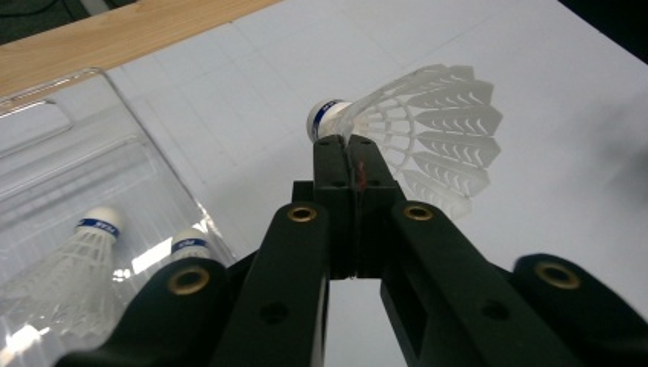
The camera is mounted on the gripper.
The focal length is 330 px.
Report the depth value at the point at (269, 43). -> 349 mm or so.
More than 430 mm between the camera and the point at (93, 253)? -> nope
I'd like the distance from the camera to the point at (607, 52). -> Roughly 419 mm from the viewpoint.
Which is nearer to the camera, would you say: the point at (103, 190) or the point at (552, 141)? -> Closer: the point at (103, 190)
Where along the depth axis is the point at (318, 81), counting from the camera? -> The depth is 337 mm.
From the viewpoint of this shot, is the point at (593, 198) under 800 mm away? -> yep
How distant is the point at (552, 141) from the point at (103, 190)? -> Estimated: 427 mm.
